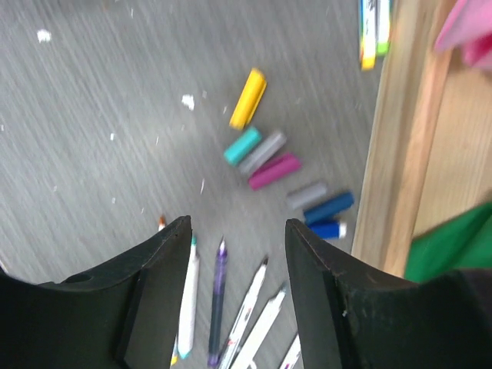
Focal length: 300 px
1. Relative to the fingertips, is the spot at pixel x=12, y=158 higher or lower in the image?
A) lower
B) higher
B)
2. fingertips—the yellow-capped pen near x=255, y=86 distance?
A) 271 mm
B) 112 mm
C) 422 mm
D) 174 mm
B)
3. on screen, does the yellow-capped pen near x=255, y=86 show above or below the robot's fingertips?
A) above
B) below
A)
